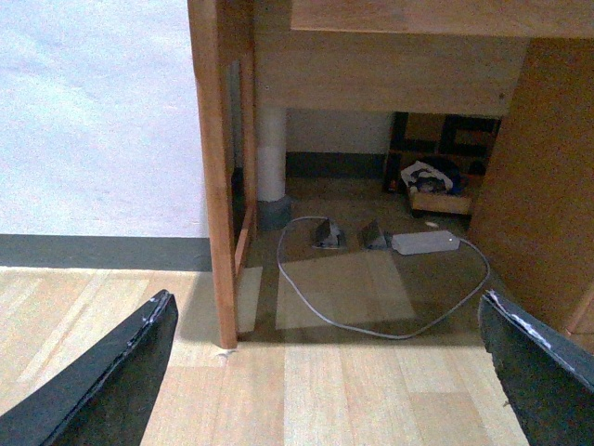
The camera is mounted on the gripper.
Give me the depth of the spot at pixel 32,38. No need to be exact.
It's about 74 centimetres away.

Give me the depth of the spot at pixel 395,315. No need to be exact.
It's about 87 centimetres away.

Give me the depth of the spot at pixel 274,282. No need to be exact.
It's about 96 centimetres away.

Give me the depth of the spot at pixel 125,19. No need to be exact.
It's about 72 centimetres away.

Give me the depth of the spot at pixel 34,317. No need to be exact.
It's about 84 centimetres away.

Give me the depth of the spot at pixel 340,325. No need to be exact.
It's about 83 centimetres away.

